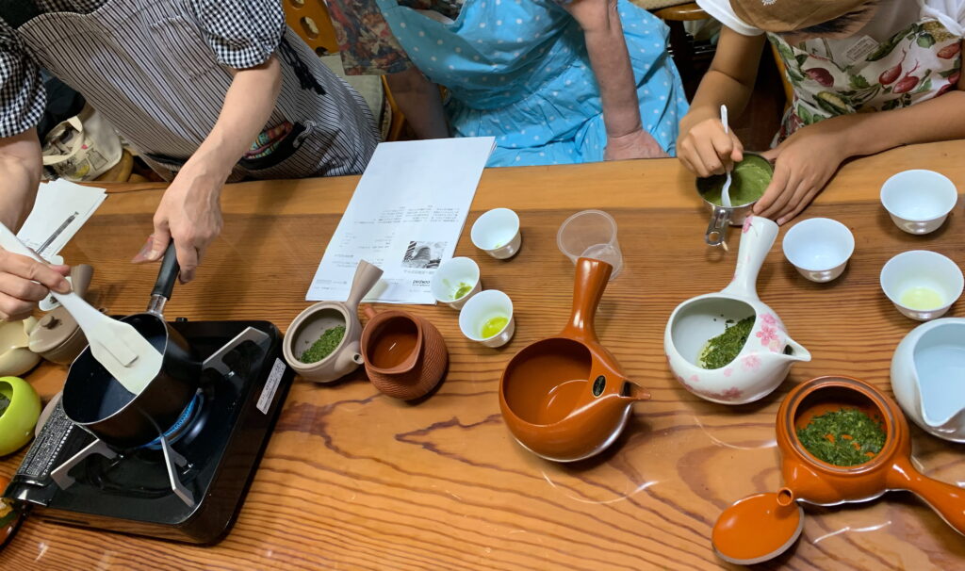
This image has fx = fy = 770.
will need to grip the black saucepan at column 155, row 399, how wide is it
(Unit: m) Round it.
0.13 meters.

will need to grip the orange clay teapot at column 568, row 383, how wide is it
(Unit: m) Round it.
0.15 meters.

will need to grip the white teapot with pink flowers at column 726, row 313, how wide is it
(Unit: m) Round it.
0.14 meters.

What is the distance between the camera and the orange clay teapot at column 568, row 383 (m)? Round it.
0.81 meters.

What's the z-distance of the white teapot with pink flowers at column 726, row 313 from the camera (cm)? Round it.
80 centimeters.

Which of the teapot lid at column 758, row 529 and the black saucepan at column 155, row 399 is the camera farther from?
The black saucepan.

